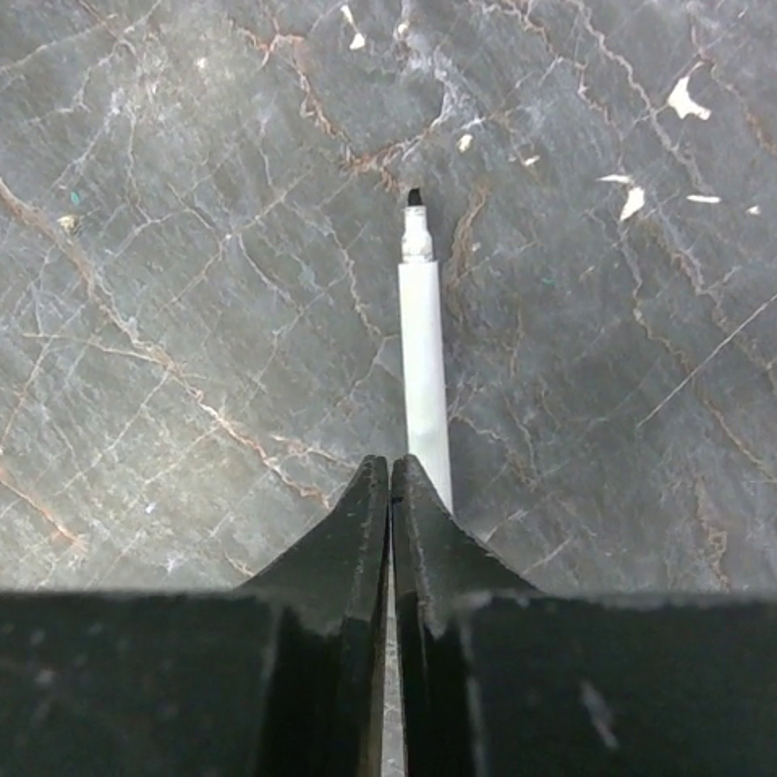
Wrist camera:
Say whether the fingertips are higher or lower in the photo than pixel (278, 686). In the photo, the fingertips appear higher than pixel (278, 686).
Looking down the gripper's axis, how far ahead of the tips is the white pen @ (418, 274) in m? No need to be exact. 0.04 meters ahead.
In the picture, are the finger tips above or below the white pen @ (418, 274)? The finger tips appear below the white pen @ (418, 274) in the picture.
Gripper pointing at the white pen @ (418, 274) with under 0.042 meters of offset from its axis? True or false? True
